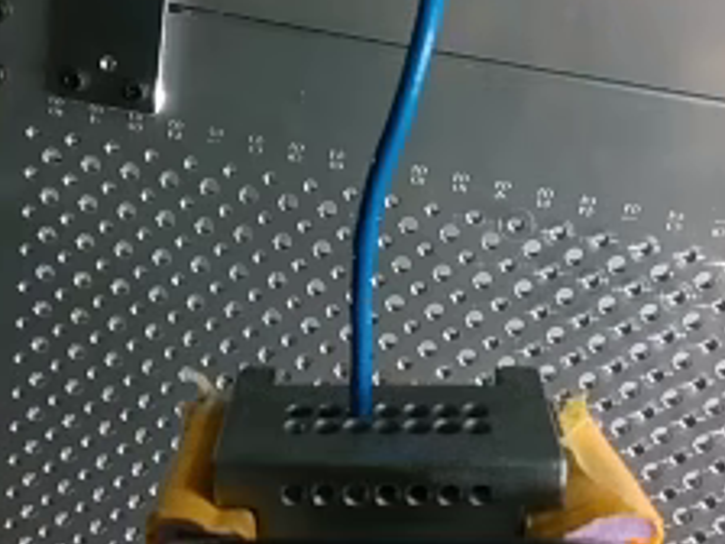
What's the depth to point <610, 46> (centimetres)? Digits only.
43.4
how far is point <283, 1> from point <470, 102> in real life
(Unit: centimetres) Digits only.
9.7
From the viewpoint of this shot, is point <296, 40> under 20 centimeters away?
No
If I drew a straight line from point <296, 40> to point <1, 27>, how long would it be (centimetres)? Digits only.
14.3
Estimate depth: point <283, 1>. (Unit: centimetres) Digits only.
44.9
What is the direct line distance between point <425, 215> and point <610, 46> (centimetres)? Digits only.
11.2
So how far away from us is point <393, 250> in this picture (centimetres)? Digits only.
47.2
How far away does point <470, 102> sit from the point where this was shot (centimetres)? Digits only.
44.8
